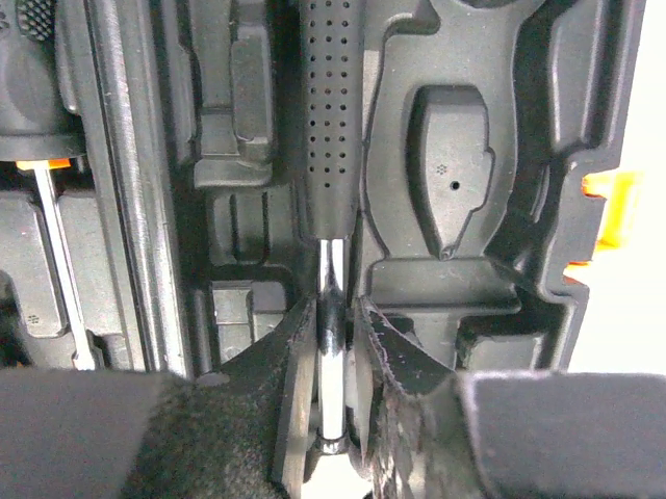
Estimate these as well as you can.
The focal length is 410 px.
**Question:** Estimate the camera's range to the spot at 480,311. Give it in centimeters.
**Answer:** 15.9 centimeters.

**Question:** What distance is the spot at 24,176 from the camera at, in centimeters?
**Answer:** 12.5 centimeters.

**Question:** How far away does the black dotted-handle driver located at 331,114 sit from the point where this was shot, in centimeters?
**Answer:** 11.4 centimeters.

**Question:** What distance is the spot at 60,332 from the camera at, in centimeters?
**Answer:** 13.7 centimeters.

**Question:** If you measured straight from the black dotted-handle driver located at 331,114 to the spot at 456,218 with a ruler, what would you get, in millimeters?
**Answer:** 54 millimeters.

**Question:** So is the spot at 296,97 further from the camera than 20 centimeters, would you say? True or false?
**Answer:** False.

